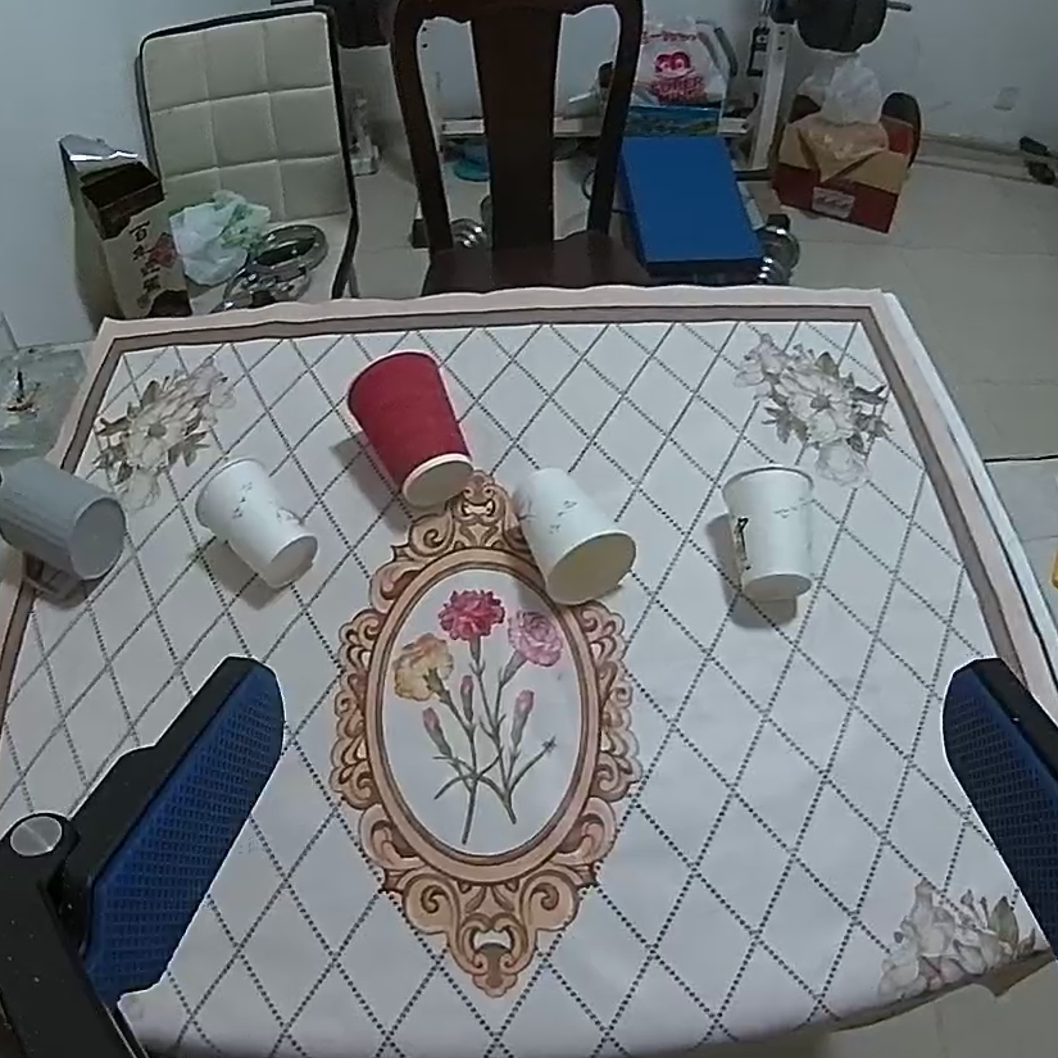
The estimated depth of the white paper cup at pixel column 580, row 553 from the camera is 22 inches.
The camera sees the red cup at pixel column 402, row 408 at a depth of 25 inches.
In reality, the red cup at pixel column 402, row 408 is 3 inches wide.
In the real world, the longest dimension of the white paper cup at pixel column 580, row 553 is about 4 inches.
